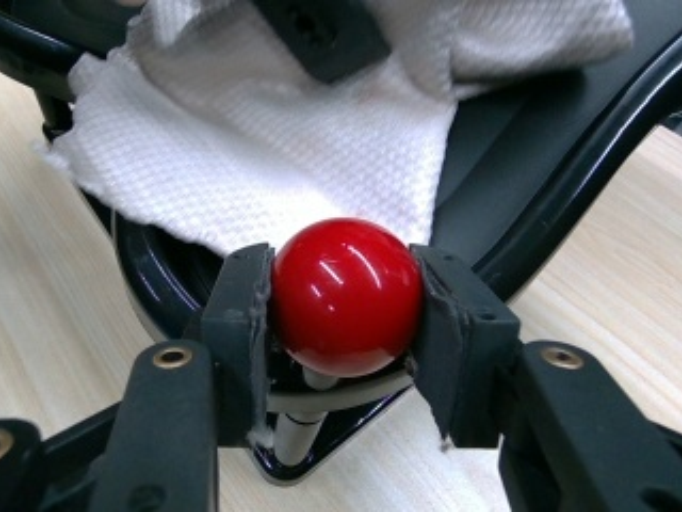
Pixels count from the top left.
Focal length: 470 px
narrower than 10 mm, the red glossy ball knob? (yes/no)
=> No.
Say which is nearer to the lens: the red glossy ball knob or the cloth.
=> red glossy ball knob
